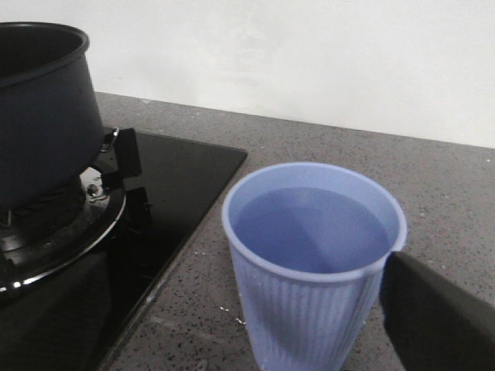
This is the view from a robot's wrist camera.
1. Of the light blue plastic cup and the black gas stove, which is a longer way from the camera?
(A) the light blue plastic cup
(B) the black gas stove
(A) the light blue plastic cup
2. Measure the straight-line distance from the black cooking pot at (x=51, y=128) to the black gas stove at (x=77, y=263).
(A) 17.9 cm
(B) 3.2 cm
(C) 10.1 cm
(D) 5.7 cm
(A) 17.9 cm
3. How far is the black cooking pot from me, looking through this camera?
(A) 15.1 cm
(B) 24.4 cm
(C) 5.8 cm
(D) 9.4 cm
(B) 24.4 cm
